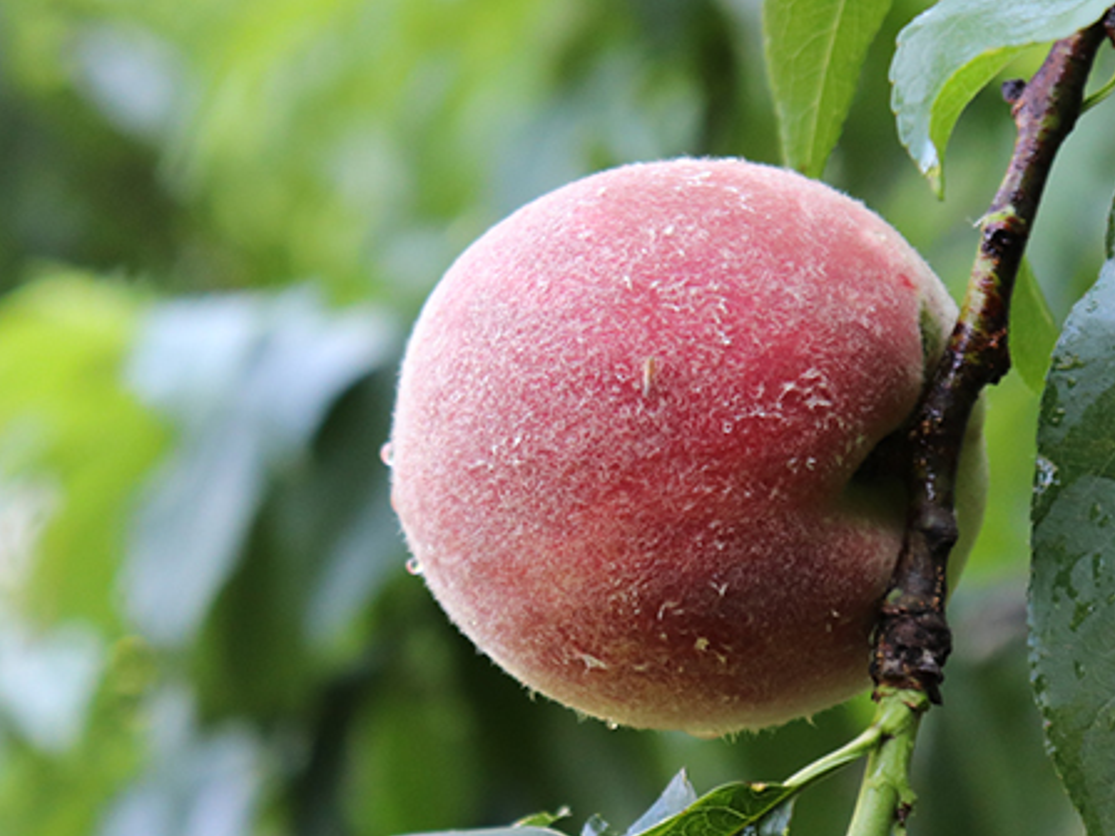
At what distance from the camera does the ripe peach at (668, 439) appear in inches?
13.3
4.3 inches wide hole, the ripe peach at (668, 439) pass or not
yes
